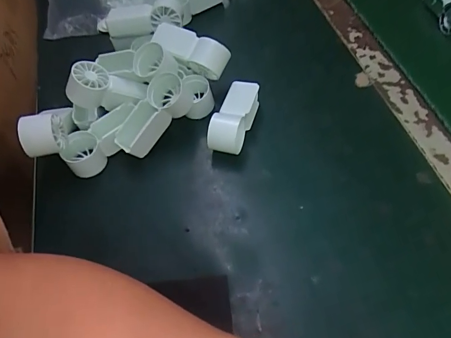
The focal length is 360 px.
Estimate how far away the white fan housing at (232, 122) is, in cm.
39.5
